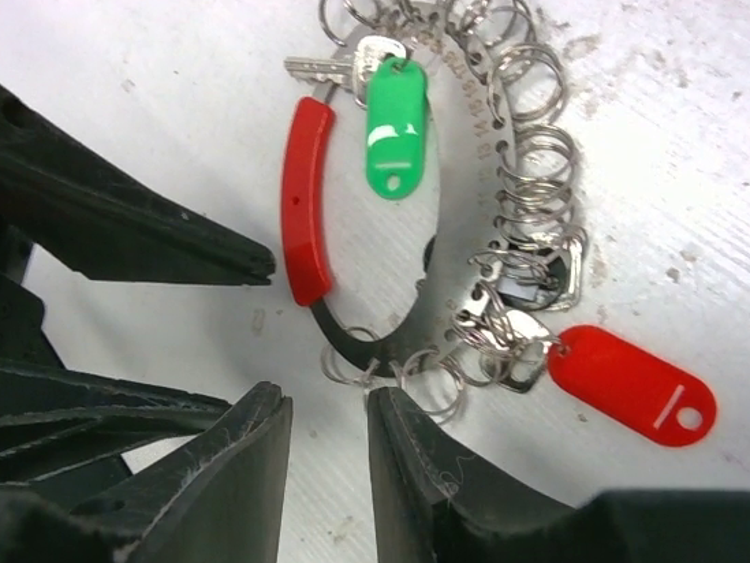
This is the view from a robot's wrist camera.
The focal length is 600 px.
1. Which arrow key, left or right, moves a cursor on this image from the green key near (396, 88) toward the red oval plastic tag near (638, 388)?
right
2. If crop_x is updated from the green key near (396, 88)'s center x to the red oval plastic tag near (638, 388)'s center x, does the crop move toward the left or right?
right
